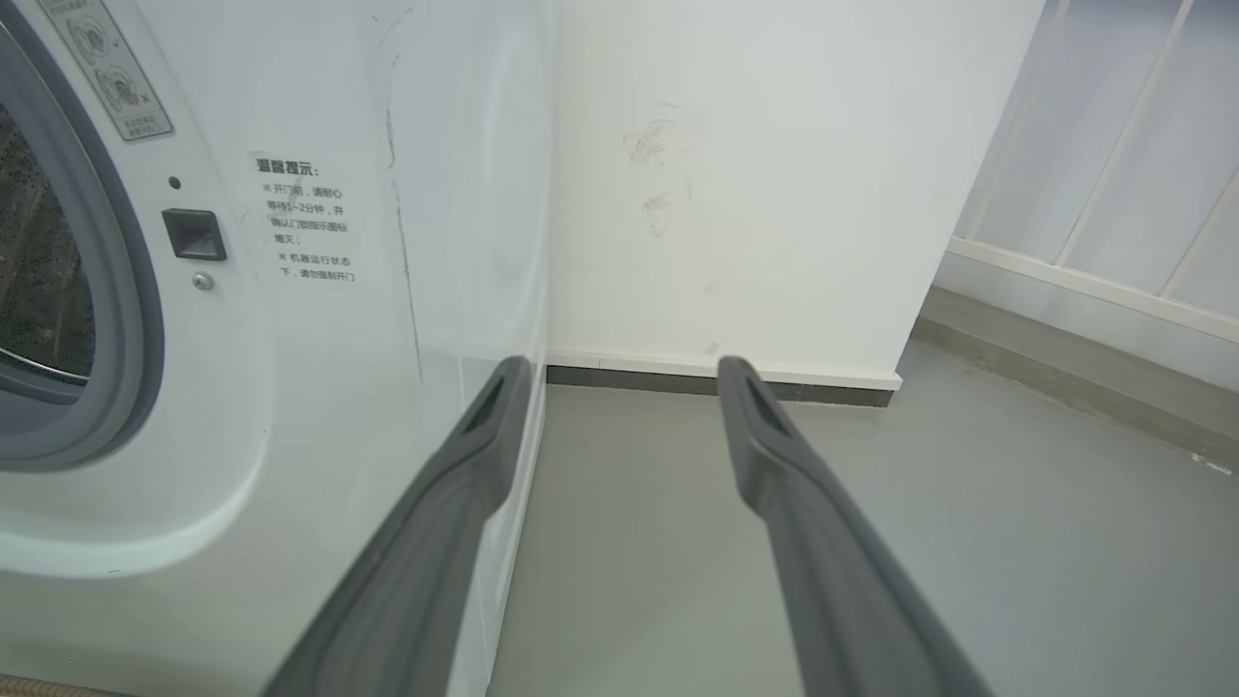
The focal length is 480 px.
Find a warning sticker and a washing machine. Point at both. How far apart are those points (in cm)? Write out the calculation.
Warning sticker: at (303, 204), depth: about 18.0 cm
Washing machine: at (277, 153), depth: about 17.1 cm
Difference in the image plane: about 1.7 cm
Depth difference = 18.0 - 17.1 = 0.9 cm
Total distance = sqrt(difference in the image plane^2 + depth difference^2) = sqrt(1.7^2 + 0.9^2) = 1.9 cm
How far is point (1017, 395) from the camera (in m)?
1.051
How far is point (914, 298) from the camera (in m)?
0.873
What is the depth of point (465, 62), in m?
0.250
